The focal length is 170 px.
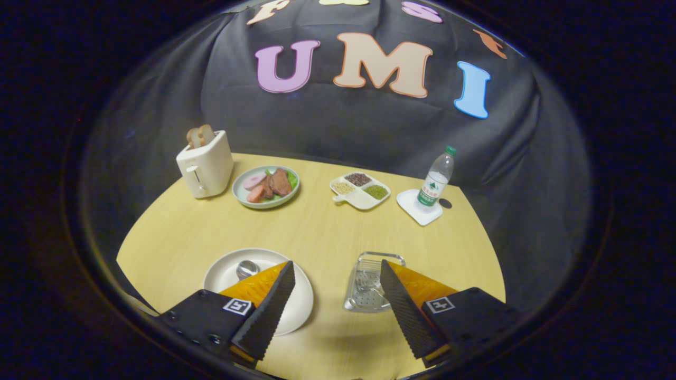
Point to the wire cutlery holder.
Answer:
(368, 285)

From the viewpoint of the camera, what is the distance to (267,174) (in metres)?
0.518

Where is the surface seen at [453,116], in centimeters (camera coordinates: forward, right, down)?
(46.9, 41.6, -34.0)

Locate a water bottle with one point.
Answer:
[436,182]

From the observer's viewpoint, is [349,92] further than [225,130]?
No

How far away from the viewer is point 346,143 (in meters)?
0.652

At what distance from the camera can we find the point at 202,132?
37.0cm

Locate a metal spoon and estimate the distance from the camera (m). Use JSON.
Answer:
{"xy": [245, 268], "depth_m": 0.271}

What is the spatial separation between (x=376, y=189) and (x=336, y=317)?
41.2 centimetres

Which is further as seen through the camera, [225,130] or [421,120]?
[225,130]

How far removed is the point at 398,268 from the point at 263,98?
2.570 feet

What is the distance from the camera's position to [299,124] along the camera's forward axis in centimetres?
62.7

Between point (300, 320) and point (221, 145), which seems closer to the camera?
point (300, 320)

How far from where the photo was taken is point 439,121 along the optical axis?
504mm

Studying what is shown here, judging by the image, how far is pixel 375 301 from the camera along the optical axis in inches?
10.24

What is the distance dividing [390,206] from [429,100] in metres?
0.458

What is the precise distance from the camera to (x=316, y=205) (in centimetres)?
46.5

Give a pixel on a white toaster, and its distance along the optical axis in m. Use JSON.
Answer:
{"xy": [204, 165], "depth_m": 0.368}

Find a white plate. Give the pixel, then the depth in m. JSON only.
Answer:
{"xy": [296, 311], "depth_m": 0.226}

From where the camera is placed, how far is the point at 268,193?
1.482 ft

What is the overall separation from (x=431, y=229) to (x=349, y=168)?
381 millimetres

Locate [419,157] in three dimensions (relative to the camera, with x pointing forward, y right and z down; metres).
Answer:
(0.625, 0.313, -0.180)
